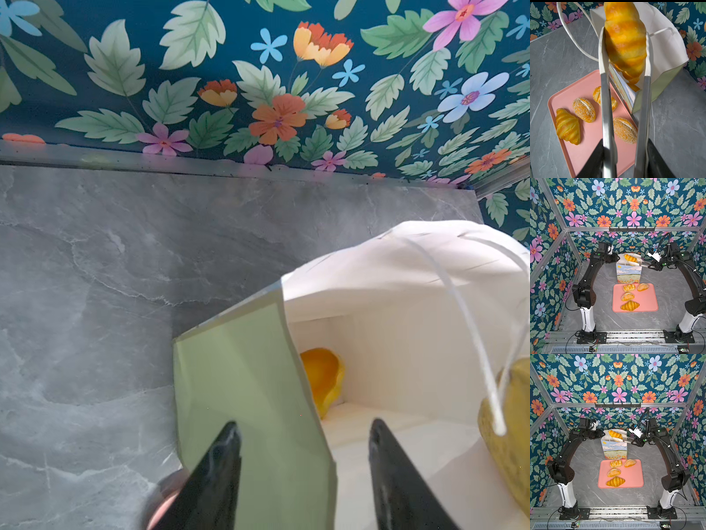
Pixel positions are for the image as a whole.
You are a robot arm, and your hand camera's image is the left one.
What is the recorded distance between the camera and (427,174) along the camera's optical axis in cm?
58.4

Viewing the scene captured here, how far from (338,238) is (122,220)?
28.8 centimetres

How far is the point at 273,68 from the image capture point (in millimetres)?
301

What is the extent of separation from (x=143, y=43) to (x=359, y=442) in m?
0.360

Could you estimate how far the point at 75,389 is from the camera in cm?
29.8

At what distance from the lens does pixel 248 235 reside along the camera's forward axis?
0.400m

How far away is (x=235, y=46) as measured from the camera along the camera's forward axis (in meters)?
0.274

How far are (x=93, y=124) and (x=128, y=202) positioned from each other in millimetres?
79

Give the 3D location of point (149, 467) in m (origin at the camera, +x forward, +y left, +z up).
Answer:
(0.301, 0.107, -0.182)

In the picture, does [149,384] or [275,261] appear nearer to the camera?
[149,384]

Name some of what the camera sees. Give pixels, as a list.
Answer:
- white cord handle [474,330]
- green side wall [249,389]

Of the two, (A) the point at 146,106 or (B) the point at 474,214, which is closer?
(A) the point at 146,106

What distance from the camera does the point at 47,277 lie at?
31.2cm

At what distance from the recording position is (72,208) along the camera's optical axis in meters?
0.334

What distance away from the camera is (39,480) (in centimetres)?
27.4

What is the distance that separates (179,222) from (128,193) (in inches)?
2.27

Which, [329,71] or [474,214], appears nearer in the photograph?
[329,71]

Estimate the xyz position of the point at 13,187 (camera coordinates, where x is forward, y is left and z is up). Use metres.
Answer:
(0.320, 0.235, 0.069)
